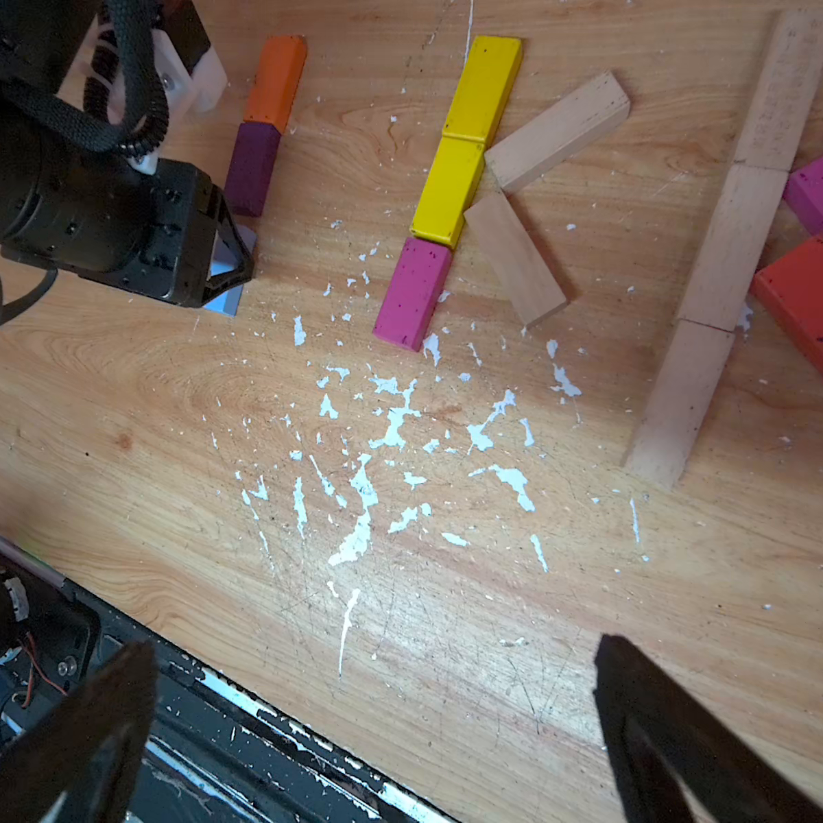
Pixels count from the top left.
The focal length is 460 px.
Compared to the magenta block near (813, 193), is the yellow block near (494, 55) more to the left or to the right in this photo? -> Left.
Horizontal direction for moving the orange block near (283, 55) to the yellow block near (494, 55)? (left/right) -> Right.
Is the yellow block near (494, 55) less than 0.02 m in width? Write 1 for yes and 0 for no. -> 0
